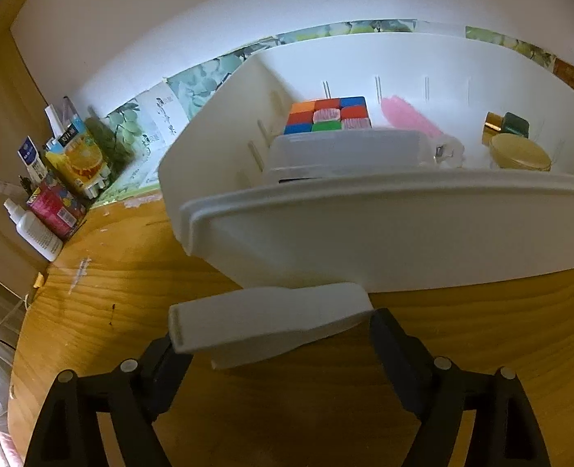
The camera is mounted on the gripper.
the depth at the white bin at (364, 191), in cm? Approx. 6.3 cm
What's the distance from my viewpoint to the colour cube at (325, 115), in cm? Approx. 15.0 cm
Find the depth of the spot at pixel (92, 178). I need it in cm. Approx. 31.0 cm
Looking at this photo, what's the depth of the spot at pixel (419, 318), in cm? Approx. 11.4 cm
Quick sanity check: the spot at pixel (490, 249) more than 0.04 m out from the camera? Yes
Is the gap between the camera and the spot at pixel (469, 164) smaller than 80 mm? No
